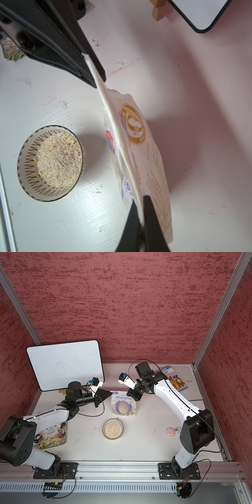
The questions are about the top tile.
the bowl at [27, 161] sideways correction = 19.9 cm left.
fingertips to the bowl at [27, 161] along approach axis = 13.0 cm.
